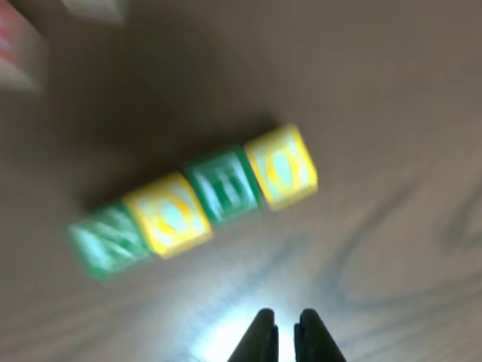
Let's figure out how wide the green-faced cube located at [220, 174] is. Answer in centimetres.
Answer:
~2.9 cm
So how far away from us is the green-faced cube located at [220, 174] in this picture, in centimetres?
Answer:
~17.9 cm
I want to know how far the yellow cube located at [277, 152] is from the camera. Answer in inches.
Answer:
~7.3 in
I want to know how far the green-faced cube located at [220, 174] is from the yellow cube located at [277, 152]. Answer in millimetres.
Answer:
~31 mm
